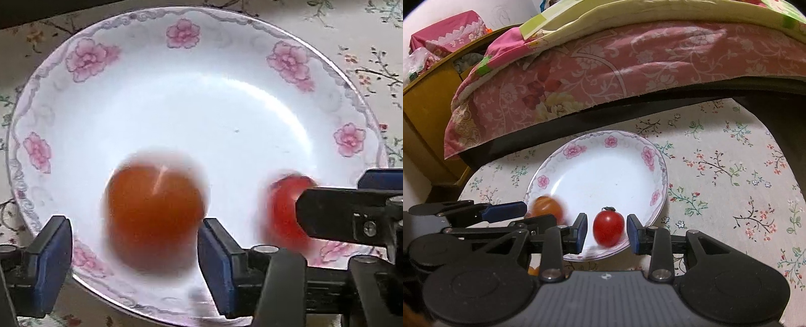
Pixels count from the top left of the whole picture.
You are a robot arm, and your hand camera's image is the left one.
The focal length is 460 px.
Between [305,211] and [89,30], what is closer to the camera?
[305,211]

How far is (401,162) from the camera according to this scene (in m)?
0.266

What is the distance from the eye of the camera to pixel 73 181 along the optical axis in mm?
213

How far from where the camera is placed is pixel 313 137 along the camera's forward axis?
25.1 centimetres

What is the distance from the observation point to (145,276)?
18.9cm

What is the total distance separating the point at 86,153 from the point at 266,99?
108mm

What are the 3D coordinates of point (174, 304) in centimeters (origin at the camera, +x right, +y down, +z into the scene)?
(-1.0, 5.5, 17.4)

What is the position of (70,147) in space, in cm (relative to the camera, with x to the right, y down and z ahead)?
(-6.5, -0.7, 22.2)

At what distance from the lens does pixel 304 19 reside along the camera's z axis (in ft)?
1.076

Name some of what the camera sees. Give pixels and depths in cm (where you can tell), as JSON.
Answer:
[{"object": "floral plate", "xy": [201, 30], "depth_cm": 26.6}, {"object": "blurred orange-red tomato", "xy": [155, 214]}]

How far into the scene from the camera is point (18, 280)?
0.106 m

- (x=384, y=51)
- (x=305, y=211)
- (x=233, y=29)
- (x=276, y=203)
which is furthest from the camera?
(x=384, y=51)

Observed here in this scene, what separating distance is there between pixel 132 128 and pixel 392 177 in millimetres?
133

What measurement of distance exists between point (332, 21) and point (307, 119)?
120 mm

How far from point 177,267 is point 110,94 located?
107 mm

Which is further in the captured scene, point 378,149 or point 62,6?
point 62,6

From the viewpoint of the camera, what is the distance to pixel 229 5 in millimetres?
312

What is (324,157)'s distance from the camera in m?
0.244
